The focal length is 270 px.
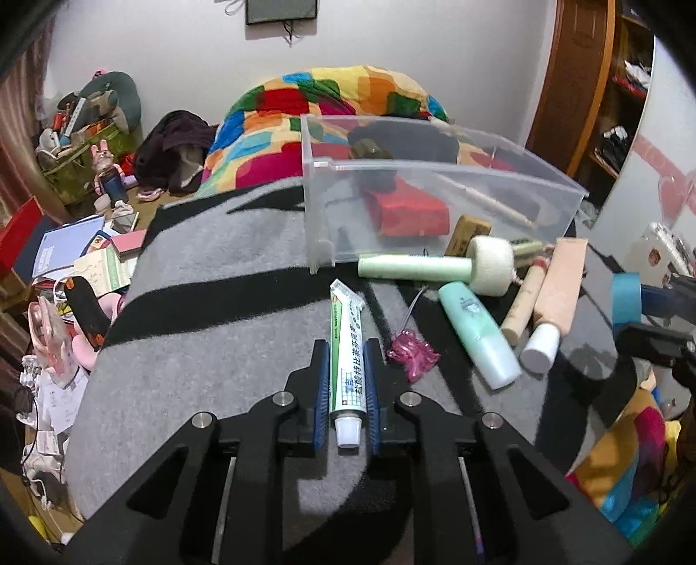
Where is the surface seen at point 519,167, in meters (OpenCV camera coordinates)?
(0.195, -0.130, 0.239)

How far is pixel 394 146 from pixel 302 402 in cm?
26.5

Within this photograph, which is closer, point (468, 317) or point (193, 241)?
point (468, 317)

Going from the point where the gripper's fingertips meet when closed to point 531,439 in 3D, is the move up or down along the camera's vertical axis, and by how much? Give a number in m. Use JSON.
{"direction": "down", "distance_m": 0.042}

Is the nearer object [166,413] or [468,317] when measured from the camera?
[166,413]

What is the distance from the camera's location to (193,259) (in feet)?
0.542

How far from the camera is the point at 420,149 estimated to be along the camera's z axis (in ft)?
0.862

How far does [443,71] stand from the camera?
1.264 metres

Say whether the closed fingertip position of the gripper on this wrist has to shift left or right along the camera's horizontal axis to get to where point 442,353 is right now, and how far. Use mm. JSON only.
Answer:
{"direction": "right", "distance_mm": 49}

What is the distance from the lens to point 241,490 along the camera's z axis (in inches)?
1.53

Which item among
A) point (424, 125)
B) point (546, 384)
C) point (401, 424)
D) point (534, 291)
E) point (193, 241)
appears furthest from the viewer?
point (424, 125)

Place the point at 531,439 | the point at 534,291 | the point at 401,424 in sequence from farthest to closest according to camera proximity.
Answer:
the point at 534,291, the point at 531,439, the point at 401,424

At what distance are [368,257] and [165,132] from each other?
0.895m

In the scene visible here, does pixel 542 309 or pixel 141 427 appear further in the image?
pixel 542 309

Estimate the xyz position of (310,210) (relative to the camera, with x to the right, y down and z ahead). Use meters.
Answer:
(-0.020, -0.038, 0.138)

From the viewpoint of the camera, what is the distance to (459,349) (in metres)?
0.130

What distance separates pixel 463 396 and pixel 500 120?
7.628 ft

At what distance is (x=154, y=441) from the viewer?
0.083 meters

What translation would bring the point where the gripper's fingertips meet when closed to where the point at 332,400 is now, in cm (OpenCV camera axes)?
(-0.5, 0.7, -4.3)

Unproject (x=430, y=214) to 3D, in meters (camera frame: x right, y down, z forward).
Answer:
(0.051, -0.041, 0.155)

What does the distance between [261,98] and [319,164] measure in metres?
0.709

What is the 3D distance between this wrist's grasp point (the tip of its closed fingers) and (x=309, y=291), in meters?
0.045

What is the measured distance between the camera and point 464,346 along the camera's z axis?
0.129 metres

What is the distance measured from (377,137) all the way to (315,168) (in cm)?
16.6

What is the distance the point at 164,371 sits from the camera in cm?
10.9

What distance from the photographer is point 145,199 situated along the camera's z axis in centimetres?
66.8

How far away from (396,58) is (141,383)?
1.816 metres
